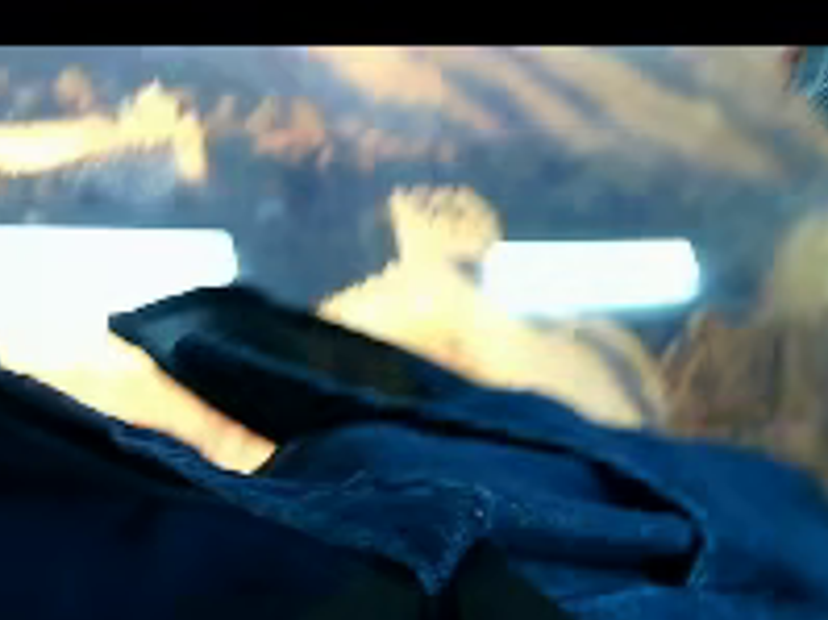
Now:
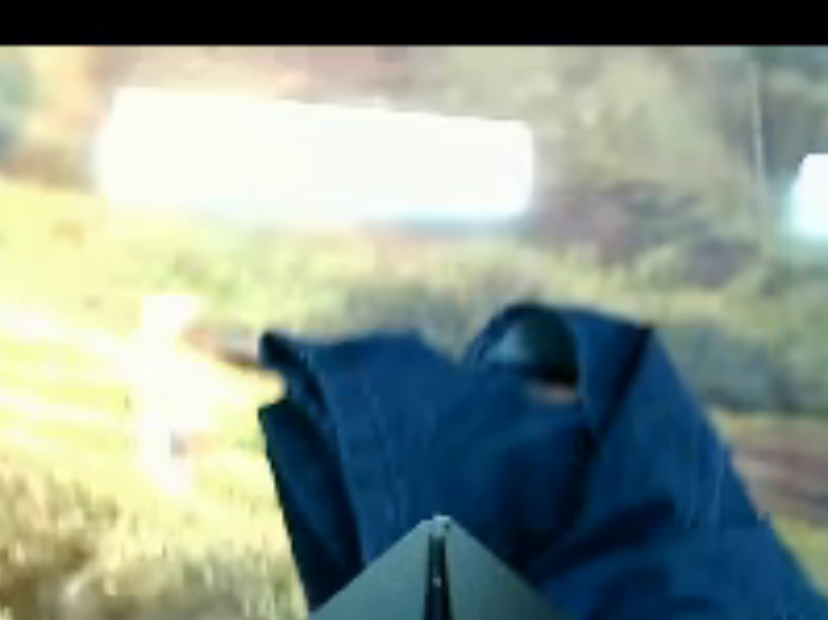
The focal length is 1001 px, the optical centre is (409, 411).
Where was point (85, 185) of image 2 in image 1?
out of view
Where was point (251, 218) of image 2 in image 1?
out of view
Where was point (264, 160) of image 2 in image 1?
out of view
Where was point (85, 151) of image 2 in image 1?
out of view
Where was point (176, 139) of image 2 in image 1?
out of view
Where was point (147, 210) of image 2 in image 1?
out of view
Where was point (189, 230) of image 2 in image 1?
out of view
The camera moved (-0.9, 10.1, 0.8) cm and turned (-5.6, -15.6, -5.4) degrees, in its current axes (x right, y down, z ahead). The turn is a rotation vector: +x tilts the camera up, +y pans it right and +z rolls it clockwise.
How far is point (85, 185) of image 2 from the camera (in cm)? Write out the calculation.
In image 1: out of view, so can't triangulate
Depth by eye ≈ 39.6 cm
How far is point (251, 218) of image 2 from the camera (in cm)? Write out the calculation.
In image 1: out of view, so can't triangulate
Depth by eye ≈ 42.0 cm
